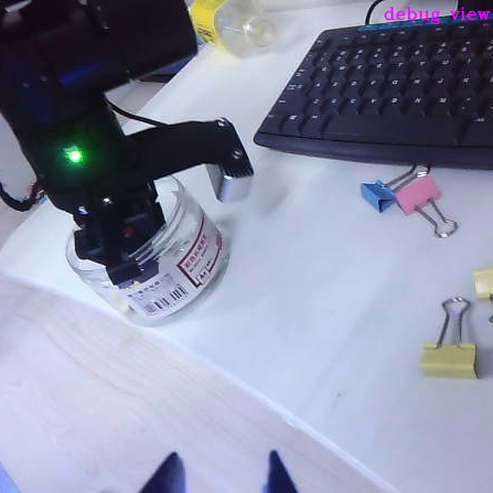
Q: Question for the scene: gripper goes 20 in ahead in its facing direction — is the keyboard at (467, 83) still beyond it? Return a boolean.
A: false
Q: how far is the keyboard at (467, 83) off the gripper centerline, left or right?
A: 5.4 in to the right
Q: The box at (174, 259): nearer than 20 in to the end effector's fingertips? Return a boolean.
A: true
